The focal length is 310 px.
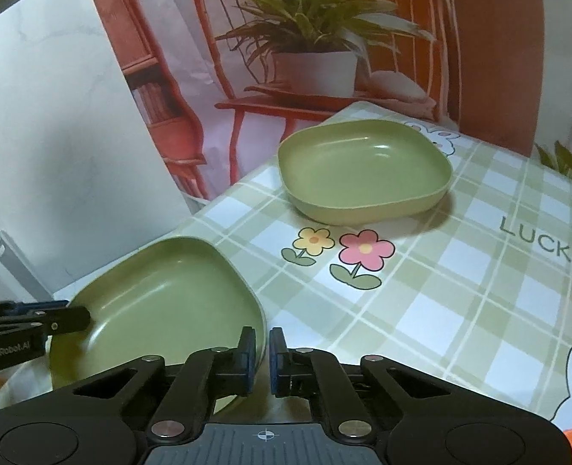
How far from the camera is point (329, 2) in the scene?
0.348m

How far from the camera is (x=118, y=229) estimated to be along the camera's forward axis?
3.416 ft

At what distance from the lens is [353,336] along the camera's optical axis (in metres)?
0.181

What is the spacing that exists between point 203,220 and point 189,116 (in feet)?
1.579

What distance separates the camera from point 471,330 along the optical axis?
0.167 metres

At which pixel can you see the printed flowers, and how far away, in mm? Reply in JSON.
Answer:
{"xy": [354, 255], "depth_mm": 228}

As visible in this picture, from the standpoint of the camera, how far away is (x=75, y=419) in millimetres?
47

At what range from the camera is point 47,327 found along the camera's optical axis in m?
0.151

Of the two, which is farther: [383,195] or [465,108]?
[465,108]

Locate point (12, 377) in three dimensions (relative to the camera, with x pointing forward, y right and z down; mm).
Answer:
(175, -230, 117)

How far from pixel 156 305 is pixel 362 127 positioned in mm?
264

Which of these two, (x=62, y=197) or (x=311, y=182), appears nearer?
(x=311, y=182)

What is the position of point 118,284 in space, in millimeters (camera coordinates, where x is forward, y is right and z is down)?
(201, -118, 35)

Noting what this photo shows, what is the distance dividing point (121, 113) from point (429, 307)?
0.957 m

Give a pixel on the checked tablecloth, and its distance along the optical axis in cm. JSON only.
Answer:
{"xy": [468, 286], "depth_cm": 19.0}

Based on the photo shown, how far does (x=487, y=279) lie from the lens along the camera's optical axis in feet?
0.627

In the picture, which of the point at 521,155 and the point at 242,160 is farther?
the point at 242,160

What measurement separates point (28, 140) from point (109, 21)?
0.480m

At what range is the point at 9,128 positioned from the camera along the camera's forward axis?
2.207 feet
